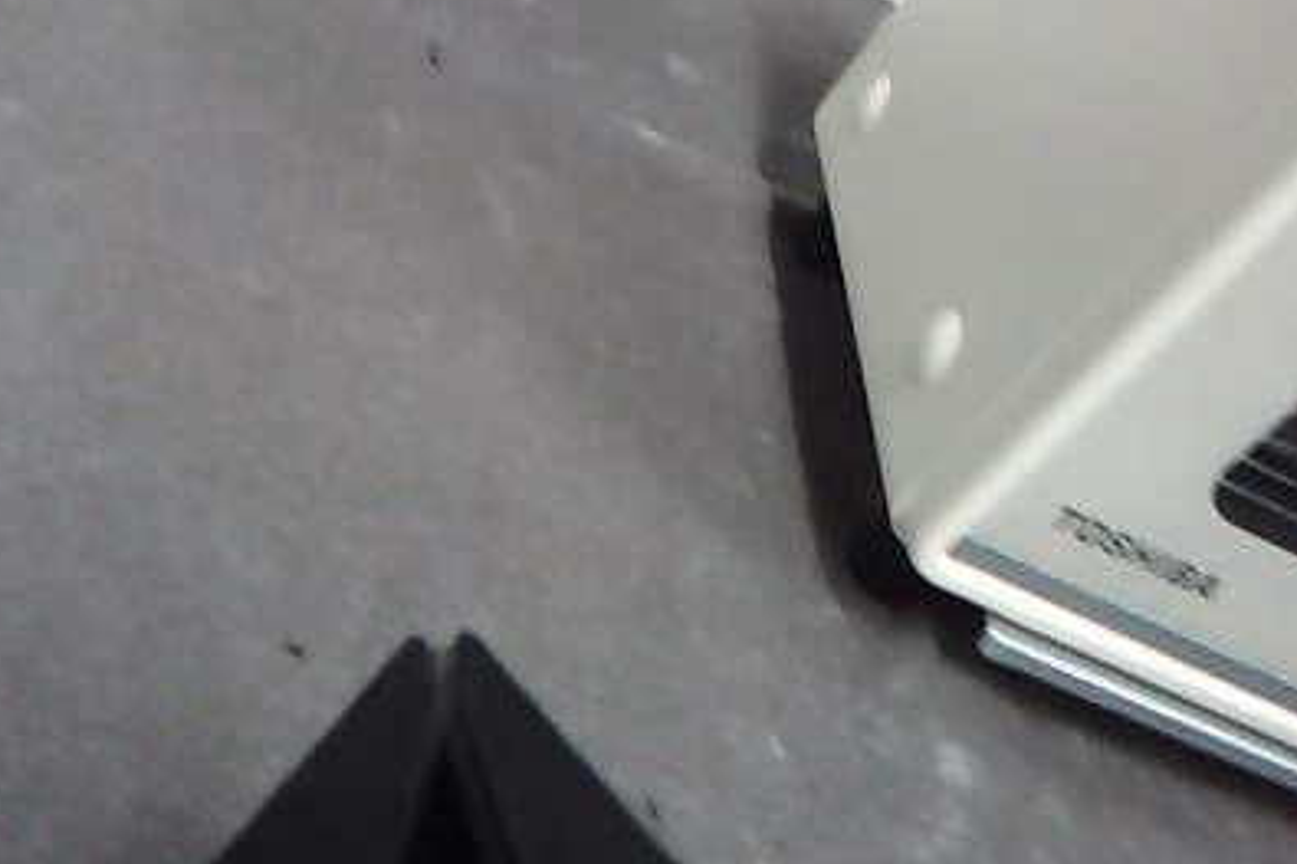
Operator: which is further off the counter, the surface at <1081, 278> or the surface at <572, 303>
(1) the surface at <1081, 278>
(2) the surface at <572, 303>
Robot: (1)
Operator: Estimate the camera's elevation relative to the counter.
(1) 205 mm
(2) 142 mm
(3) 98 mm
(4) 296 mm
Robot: (1)
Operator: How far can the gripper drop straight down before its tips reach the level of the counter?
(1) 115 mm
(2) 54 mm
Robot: (1)
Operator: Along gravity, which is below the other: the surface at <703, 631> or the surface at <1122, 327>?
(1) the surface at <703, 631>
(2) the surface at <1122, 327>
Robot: (1)
